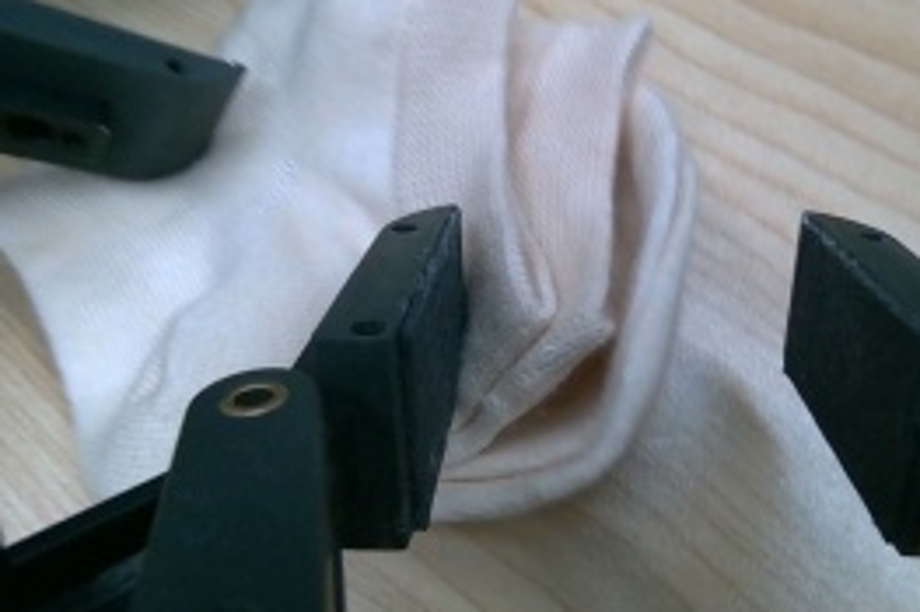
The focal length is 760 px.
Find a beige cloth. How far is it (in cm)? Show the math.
Position in the image: (425, 99)
Opposite edges: (13, 182), (686, 236)
Apparent span = √((686 - 13)² + (236 - 182)²) = 675 px
Real span ≈ 9.7 cm
Depth = focal length × real span / apparent span = 760 × 9.7 / 675 = 10.9 cm
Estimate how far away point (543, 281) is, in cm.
9.6
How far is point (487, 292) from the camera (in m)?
0.096
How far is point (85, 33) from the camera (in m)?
0.109
